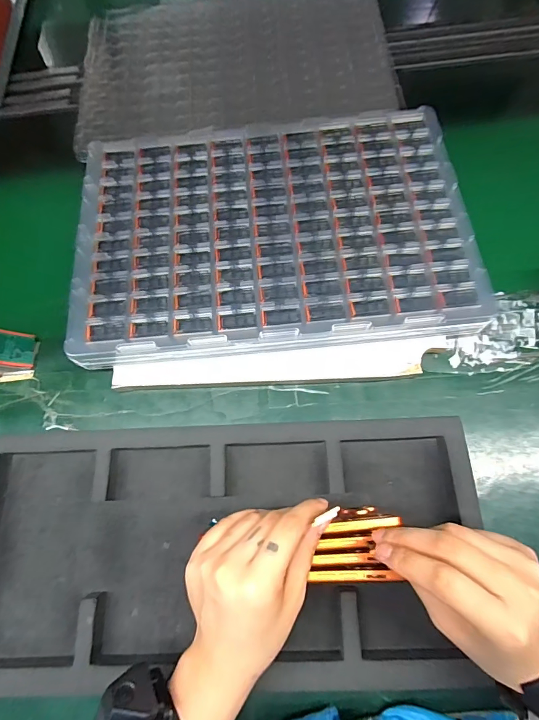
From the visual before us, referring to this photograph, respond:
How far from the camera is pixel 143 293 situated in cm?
40.8

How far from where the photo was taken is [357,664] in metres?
0.309

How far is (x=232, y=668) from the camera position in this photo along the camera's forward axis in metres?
0.249

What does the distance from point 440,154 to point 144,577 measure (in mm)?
579

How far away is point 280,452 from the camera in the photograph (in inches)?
15.14

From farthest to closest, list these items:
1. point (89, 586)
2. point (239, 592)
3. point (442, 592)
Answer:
point (89, 586) > point (239, 592) > point (442, 592)

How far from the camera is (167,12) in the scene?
0.615 m

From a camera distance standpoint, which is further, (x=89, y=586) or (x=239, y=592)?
(x=89, y=586)

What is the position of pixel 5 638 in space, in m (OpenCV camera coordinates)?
(-0.246, 0.258, 0.344)

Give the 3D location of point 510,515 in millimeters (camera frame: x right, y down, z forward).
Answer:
(238, 154, 366)

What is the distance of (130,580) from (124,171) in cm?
46.7

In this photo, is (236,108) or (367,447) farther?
(236,108)

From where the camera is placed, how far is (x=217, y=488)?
14.05 inches

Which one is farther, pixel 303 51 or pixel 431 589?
pixel 303 51

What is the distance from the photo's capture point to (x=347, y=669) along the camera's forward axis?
30.9 cm

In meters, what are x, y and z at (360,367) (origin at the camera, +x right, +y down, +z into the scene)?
(0.102, 0.009, 0.416)

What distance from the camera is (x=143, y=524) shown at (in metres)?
0.368

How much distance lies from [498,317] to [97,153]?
536 millimetres

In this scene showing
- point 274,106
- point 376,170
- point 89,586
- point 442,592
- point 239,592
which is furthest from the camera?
point 274,106

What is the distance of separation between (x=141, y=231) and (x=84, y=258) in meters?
0.073

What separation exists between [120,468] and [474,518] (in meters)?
0.346

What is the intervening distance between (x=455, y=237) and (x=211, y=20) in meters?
0.539

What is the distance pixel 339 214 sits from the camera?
433 mm
